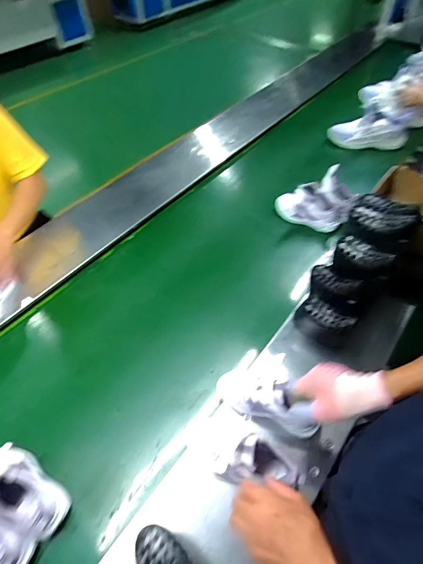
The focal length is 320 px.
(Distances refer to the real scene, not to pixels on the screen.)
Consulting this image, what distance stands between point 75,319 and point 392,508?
3.109 feet

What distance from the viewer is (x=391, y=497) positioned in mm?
313

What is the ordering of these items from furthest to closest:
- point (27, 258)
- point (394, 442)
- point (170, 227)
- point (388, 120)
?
point (388, 120)
point (170, 227)
point (27, 258)
point (394, 442)

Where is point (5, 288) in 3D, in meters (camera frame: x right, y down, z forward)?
(-0.549, 0.018, 0.860)

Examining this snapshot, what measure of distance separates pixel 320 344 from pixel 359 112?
986 millimetres

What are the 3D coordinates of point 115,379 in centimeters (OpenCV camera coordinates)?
(-32.8, 33.5, 110.6)

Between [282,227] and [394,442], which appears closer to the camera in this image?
[394,442]

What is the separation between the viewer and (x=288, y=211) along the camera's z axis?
105.2cm

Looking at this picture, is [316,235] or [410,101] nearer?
[316,235]

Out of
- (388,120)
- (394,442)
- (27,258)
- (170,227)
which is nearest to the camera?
(394,442)

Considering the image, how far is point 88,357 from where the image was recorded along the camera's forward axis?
106.6cm

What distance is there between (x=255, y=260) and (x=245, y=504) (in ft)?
2.614

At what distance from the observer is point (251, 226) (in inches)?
42.68

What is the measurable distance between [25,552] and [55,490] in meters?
0.091

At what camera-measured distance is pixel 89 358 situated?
3.500 ft

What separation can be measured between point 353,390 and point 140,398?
33.60 inches

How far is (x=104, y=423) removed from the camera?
1095mm

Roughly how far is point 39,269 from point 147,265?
0.334 m

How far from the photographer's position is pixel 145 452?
113.0 centimetres

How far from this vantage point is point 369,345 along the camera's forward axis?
2.436 feet

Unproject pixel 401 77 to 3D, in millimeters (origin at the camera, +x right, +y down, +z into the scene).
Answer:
(794, -852, 1348)

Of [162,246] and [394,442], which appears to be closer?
[394,442]

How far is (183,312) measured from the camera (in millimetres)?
1176
